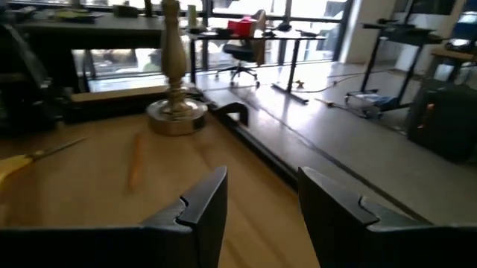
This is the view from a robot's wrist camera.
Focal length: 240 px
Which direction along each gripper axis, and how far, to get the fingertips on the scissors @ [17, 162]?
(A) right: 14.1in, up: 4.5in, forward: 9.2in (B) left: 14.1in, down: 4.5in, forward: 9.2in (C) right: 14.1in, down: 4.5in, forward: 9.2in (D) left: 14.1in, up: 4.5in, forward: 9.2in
B
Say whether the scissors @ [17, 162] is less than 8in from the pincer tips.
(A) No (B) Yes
A
